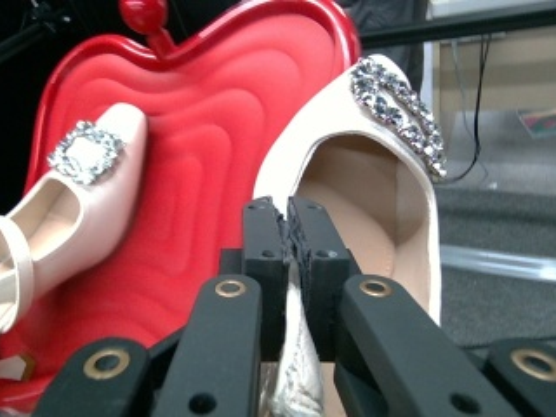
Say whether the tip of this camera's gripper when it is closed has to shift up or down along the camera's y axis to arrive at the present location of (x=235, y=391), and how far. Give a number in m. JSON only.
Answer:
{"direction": "down", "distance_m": 0.018}

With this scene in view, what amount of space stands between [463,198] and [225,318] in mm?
1641

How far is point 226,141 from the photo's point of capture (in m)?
0.243

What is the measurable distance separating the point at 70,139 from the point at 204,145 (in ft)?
0.305

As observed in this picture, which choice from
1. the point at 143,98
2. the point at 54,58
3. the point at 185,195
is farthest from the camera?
the point at 54,58

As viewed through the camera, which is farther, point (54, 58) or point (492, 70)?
point (492, 70)

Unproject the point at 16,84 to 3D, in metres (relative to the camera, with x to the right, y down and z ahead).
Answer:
(-0.774, -0.368, 1.053)

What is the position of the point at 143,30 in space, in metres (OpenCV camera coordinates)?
(-0.095, -0.126, 0.259)

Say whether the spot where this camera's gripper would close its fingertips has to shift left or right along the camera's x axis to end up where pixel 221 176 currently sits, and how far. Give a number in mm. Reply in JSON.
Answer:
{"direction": "left", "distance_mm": 36}

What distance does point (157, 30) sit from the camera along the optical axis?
26.2cm

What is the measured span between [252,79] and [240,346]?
0.706ft

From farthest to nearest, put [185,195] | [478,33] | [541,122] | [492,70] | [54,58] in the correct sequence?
1. [541,122]
2. [492,70]
3. [54,58]
4. [478,33]
5. [185,195]

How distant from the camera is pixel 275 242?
0.088 metres

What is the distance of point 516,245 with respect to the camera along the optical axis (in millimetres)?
1328

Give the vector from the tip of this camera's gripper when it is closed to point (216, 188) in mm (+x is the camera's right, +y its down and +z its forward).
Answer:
(-40, -19, 125)

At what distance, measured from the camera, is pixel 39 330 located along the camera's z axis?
0.273 m

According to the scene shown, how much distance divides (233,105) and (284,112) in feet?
0.124

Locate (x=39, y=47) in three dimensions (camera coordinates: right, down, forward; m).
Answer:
(-0.736, -0.496, 1.102)

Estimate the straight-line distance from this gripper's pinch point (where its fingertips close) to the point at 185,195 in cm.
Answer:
14.8

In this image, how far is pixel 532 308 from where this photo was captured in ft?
3.830

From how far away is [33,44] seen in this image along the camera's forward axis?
3.566 ft

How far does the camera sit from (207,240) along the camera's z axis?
232 mm

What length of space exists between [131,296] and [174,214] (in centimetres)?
6.1

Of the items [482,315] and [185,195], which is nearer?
[185,195]

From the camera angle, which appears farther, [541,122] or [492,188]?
[541,122]

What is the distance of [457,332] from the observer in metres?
1.174

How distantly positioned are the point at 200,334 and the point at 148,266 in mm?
200
